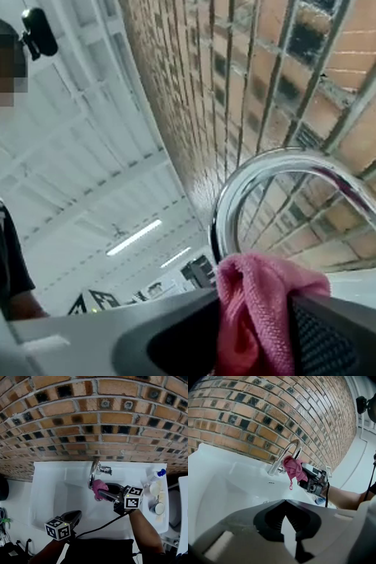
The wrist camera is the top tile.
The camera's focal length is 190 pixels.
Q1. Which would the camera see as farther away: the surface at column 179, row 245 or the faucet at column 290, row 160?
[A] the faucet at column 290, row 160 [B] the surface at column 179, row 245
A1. [B]

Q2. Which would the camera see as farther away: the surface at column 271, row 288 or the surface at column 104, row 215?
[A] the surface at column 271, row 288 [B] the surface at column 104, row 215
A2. [B]

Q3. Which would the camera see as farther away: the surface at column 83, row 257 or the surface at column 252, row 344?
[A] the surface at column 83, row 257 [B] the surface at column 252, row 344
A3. [A]

